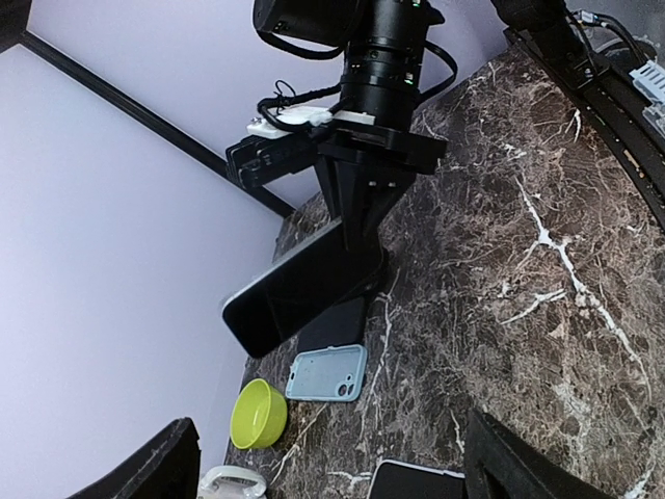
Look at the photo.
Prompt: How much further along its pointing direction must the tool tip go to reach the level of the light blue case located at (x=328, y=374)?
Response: Approx. 0.298 m.

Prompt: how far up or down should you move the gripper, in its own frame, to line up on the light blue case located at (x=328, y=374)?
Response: 0.259 m down.

